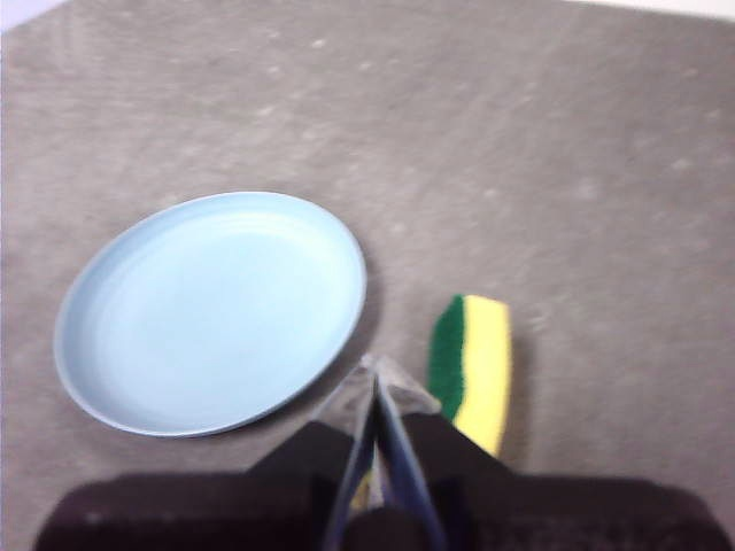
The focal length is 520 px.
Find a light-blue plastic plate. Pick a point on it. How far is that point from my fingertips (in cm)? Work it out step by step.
Where the fingertips would meet: at (376, 373), depth ≈ 13.4 cm
Light-blue plastic plate: at (221, 304), depth ≈ 36.0 cm
Ahead = object depth − fingertip depth = 36.0 − 13.4 = 22.6 cm
Right of the fingertips ≈ -10.8 cm
Down from the fingertips ≈ -0.5 cm
Distance = √(ahead² + right² + down²) = √(22.6² + (-10.8)² + (-0.5)²) = 25.1 cm
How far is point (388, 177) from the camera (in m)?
0.445
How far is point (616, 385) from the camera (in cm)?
30.8
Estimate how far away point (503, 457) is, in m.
0.286
